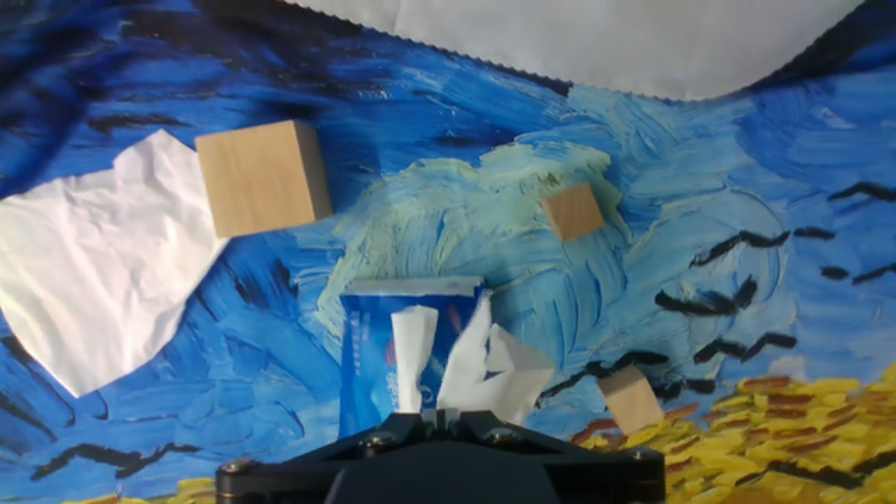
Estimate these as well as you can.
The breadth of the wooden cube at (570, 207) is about 3.2 centimeters.
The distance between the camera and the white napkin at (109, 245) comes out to 42.3 centimeters.
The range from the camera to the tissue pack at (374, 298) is 39.6 centimeters.
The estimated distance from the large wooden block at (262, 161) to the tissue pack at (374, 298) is 10.6 centimeters.
